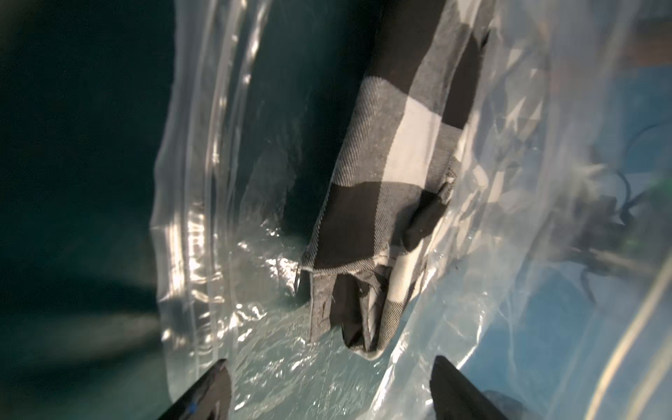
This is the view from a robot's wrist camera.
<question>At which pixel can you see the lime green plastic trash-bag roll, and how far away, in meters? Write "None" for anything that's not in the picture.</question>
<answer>None</answer>
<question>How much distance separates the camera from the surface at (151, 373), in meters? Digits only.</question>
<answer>0.092</answer>
